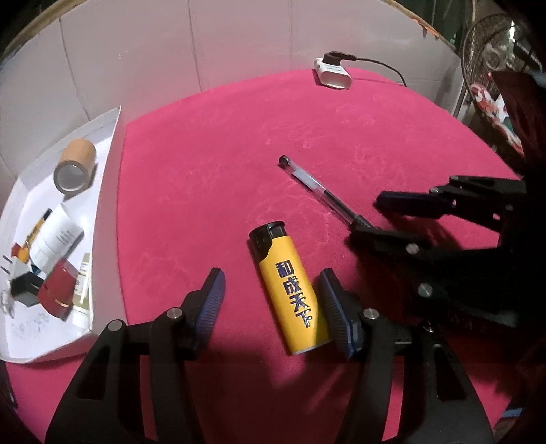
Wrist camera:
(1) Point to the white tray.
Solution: [105, 164]
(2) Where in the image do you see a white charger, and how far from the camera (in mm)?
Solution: [332, 73], 275 millimeters
